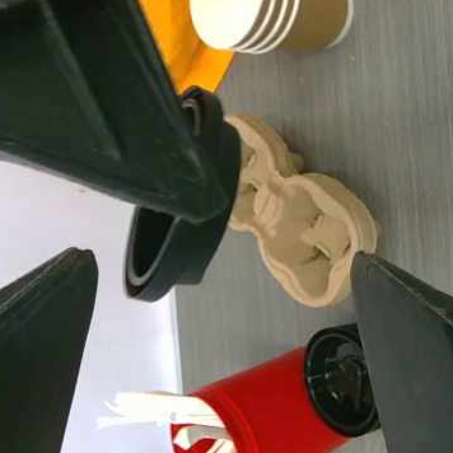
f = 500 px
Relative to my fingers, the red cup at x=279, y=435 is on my right.
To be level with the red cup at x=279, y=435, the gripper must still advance 3.5 cm.
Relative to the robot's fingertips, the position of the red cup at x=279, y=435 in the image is lower.
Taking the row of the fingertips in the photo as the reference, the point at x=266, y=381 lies below it.
